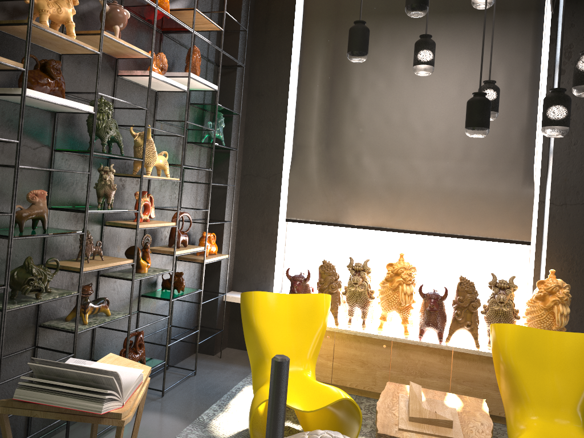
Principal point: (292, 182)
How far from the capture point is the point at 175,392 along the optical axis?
385cm

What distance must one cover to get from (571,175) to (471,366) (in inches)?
66.4

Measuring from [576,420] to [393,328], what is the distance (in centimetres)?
154

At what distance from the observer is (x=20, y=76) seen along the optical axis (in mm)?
2491

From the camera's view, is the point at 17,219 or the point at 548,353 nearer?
the point at 17,219

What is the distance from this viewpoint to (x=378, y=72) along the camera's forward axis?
468 centimetres

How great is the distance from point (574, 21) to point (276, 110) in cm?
265

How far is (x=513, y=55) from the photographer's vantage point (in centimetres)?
435

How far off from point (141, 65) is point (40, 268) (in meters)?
1.69

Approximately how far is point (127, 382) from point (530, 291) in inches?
134

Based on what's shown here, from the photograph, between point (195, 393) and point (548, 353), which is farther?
point (195, 393)

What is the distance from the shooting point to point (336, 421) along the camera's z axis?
3171 millimetres

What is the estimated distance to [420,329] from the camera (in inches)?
153

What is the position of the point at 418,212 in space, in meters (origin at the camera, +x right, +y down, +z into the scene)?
(1.13, 0.27, 4.52)

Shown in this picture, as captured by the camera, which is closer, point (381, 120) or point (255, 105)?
point (381, 120)

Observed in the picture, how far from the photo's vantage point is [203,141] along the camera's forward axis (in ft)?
15.2

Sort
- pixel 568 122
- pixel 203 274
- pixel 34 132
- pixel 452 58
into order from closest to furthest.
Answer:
pixel 568 122
pixel 34 132
pixel 203 274
pixel 452 58

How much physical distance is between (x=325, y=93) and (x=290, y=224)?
1.37 m

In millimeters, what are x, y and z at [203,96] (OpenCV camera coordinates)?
(-801, -780, 4585)

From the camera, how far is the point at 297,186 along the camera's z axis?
4.87 m

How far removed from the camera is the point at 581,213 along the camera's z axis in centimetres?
395

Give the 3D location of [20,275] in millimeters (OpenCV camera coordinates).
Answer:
(-1323, 452, 2461)

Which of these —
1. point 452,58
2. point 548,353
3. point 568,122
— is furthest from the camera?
point 452,58
